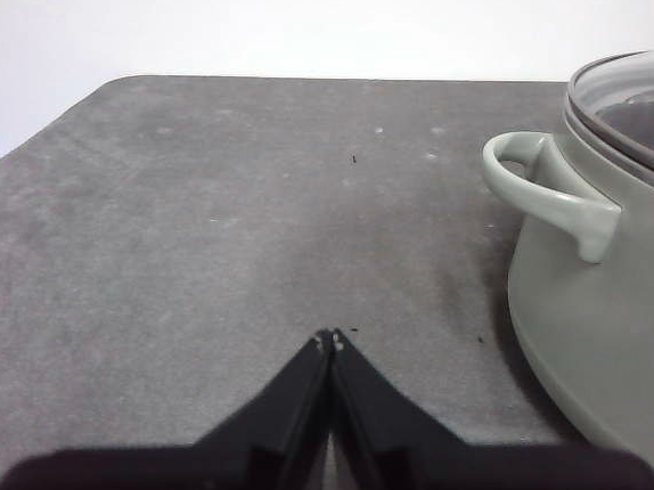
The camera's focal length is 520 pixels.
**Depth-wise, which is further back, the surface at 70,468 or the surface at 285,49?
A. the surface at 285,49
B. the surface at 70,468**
A

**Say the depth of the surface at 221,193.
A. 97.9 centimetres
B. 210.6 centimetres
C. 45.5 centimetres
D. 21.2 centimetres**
C

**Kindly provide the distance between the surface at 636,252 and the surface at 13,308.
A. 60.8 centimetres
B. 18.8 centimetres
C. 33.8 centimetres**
C

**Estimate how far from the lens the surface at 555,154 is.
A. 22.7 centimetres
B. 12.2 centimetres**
A

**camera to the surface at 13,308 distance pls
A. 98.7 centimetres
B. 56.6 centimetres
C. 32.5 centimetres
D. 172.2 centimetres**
C

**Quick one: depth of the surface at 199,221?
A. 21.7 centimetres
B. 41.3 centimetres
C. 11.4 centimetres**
B

